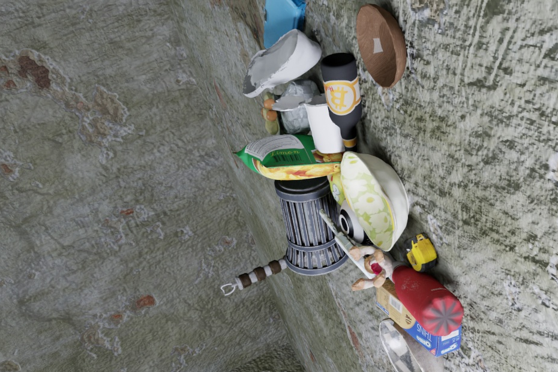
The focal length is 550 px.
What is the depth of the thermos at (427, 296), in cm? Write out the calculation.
Edge pixels: (395, 266), (457, 329)
Physical size across the view ≈ 15.7 cm
Size in the image = √((457 - 395)² + (329 - 266)²) = 88 px
Depth = focal length · physical size / size in the image = 550 · 15.7 / 88 = 98.1 cm
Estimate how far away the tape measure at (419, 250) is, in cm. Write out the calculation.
Edge pixels: (412, 237), (429, 269)
Physical size across the view ≈ 6.2 cm
Size in the image = √((429 - 412)² + (269 - 237)²) = 36 px
Depth = focal length · physical size / size in the image = 550 · 6.2 / 36 = 94.7 cm
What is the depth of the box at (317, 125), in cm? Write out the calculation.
Edge pixels: (283, 96), (342, 152)
Physical size across the view ≈ 15.6 cm
Size in the image = √((342 - 283)² + (152 - 96)²) = 81 px
Depth = focal length · physical size / size in the image = 550 · 15.6 / 81 = 105.9 cm
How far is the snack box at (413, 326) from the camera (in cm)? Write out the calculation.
Edge pixels: (376, 293), (459, 348)
Physical size across the view ≈ 18.7 cm
Size in the image = √((459 - 376)² + (348 - 293)²) = 100 px
Depth = focal length · physical size / size in the image = 550 · 18.7 / 100 = 102.8 cm
